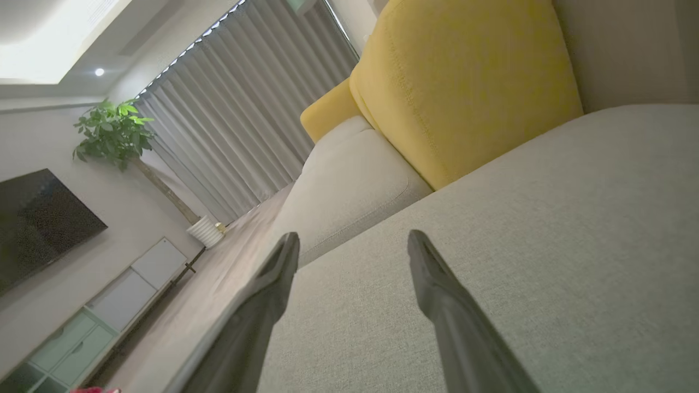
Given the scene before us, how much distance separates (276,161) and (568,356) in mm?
4000

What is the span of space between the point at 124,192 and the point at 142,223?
16.48 inches

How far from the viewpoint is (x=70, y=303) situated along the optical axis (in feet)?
6.763

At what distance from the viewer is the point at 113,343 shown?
1.879 metres

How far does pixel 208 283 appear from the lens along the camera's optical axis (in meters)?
2.244

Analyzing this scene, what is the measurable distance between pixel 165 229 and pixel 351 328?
370.6 cm

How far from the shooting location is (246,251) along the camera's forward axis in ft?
7.784

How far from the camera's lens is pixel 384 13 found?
494 millimetres

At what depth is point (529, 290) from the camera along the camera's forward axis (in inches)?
8.40

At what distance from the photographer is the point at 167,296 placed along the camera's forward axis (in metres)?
2.776

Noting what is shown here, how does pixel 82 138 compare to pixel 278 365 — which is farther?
pixel 82 138

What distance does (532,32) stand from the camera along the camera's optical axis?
436 millimetres

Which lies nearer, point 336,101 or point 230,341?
point 230,341

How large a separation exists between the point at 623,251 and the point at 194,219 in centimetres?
399.6

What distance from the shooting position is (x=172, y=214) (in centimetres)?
345.2

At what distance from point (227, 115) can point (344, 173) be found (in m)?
3.397

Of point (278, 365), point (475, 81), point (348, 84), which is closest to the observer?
point (278, 365)

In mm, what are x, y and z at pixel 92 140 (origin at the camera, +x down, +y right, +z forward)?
(-841, -2754, 2771)

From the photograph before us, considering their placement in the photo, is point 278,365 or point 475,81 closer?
point 278,365

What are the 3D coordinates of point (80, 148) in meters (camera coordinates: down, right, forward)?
(-0.738, -2.850, 2.723)

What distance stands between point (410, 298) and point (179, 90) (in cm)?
436.4

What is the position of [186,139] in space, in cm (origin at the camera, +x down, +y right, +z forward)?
(-111.7, -230.6, 375.6)

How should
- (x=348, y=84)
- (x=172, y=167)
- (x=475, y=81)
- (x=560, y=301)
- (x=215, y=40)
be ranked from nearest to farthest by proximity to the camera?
(x=560, y=301) < (x=475, y=81) < (x=348, y=84) < (x=215, y=40) < (x=172, y=167)
